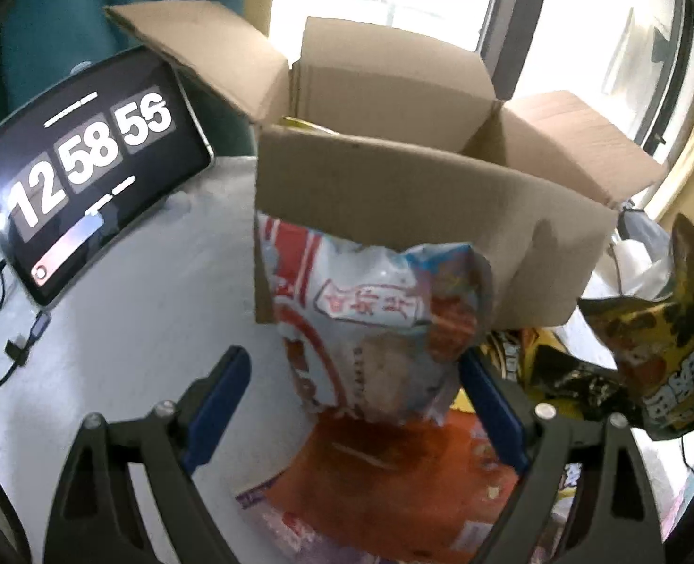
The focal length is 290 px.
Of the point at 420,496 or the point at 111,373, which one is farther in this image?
the point at 111,373

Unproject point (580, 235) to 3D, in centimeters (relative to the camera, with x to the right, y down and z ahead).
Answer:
(16.5, -3.2, 15.5)

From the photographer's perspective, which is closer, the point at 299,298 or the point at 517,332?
the point at 299,298

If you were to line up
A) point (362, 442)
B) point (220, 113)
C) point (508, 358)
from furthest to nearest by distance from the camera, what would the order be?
1. point (220, 113)
2. point (508, 358)
3. point (362, 442)

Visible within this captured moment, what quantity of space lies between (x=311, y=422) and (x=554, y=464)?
14.0 centimetres

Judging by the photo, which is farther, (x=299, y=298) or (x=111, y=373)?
(x=111, y=373)

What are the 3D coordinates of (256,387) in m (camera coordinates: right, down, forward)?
(-0.057, 0.066, 0.167)

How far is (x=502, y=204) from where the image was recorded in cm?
13.6

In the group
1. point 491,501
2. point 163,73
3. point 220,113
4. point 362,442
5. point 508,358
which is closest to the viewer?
point 491,501

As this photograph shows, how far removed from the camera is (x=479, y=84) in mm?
302

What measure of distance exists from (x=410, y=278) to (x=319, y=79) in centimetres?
29.4

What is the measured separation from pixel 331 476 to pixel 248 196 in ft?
0.86

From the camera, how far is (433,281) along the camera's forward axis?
9.7 centimetres

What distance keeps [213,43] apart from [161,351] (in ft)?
0.65

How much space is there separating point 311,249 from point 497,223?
0.11 metres

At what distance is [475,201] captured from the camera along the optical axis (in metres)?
0.13

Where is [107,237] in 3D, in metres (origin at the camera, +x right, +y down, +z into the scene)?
(-0.224, -0.040, 0.200)

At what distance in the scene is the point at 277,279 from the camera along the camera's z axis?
10.3 centimetres

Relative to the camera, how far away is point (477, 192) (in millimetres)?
131

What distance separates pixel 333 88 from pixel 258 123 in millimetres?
232

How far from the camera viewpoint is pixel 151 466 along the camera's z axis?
4.8 cm

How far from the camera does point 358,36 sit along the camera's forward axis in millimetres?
274

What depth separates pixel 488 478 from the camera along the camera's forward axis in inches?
4.17
